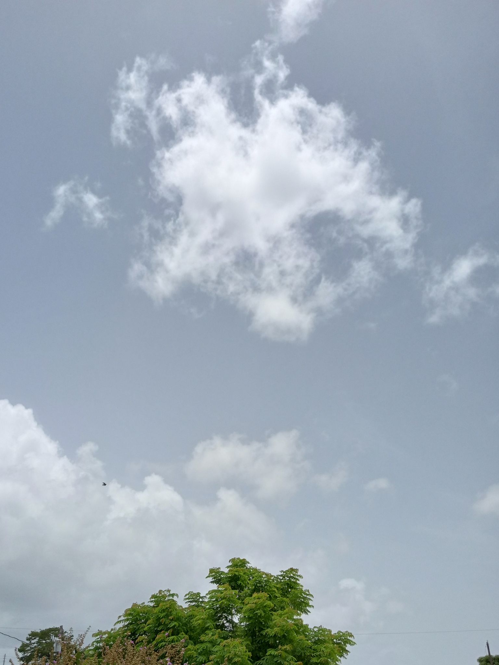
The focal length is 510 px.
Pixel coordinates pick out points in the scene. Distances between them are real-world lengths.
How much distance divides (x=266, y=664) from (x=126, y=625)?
8.07 m

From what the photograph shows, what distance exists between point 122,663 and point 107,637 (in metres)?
14.8

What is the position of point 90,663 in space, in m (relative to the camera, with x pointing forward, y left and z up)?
(10.81, 3.38, -7.05)

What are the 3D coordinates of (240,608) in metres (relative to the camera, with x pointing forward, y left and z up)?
(22.83, 0.42, -12.41)

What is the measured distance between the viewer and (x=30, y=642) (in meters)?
67.5

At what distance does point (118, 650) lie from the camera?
37.1 feet

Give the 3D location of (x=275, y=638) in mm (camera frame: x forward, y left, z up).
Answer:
(21000, -1069, -12684)

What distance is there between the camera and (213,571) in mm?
25875

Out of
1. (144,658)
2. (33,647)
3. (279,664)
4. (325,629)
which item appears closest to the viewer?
(144,658)

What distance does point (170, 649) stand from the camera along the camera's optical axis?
1376 centimetres

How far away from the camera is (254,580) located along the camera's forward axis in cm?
2397

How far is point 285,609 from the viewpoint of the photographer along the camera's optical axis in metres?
21.8

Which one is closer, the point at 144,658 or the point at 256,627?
the point at 144,658

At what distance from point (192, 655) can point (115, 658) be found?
11064mm

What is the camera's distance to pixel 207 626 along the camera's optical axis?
22.4 m

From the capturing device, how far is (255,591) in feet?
78.8

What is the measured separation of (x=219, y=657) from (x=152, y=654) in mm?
5518

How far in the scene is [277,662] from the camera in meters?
19.8

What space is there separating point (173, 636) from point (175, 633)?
2.03 feet

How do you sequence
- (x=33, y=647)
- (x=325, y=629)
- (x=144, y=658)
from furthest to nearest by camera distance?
(x=33, y=647) > (x=325, y=629) > (x=144, y=658)

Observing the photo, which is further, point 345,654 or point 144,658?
point 345,654

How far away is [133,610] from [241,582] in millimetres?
5339

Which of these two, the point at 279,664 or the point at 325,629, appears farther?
the point at 325,629
